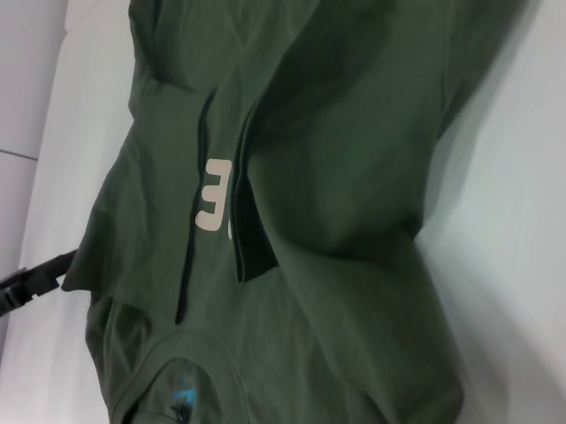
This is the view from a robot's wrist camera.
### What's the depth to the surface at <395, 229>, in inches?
10.0 in

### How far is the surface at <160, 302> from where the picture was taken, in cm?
41.6 cm

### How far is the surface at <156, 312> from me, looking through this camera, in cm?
41.9 cm

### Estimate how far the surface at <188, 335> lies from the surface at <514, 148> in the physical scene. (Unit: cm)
25.3 cm

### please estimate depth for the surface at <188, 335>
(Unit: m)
0.378 m

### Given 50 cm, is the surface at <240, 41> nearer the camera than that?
yep

